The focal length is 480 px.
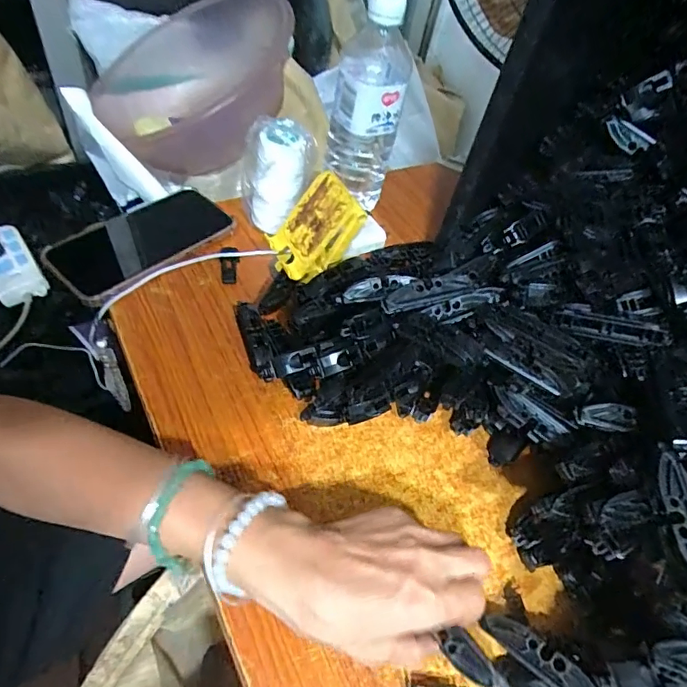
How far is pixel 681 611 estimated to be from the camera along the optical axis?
255 millimetres

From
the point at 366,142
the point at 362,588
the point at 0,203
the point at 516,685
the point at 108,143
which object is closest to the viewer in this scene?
the point at 362,588

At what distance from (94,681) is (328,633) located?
33.2cm

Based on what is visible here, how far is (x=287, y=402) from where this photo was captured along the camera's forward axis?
395 millimetres

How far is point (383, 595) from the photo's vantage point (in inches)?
9.70

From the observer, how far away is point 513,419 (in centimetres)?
37.3

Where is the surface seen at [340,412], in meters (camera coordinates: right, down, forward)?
(-0.003, 0.053, 0.371)

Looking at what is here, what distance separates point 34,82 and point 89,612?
109.0cm

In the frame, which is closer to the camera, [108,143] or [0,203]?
[108,143]

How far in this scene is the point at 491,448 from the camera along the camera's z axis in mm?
400

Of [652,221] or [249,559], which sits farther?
[652,221]

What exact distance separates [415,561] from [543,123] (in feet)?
1.160

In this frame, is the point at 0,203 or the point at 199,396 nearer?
the point at 199,396

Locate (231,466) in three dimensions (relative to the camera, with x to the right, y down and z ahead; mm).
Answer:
(-82, 91, 355)

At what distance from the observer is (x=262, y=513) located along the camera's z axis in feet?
0.910

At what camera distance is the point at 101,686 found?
443mm

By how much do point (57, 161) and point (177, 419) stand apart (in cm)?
90.0

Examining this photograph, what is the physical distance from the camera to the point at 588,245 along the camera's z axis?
1.276ft

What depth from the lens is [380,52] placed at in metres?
0.487

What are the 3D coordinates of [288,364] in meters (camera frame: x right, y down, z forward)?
(-0.043, 0.016, 0.377)

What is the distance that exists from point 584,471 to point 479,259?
7.46 inches

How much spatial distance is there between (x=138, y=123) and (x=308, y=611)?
841 millimetres

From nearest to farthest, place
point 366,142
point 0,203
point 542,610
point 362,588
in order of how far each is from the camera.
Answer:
point 362,588
point 542,610
point 366,142
point 0,203
